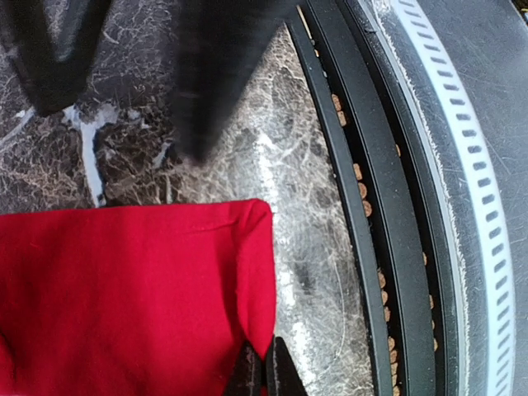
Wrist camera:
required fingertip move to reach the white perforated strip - right by 5 in, up by 2 in, forward by 3 in
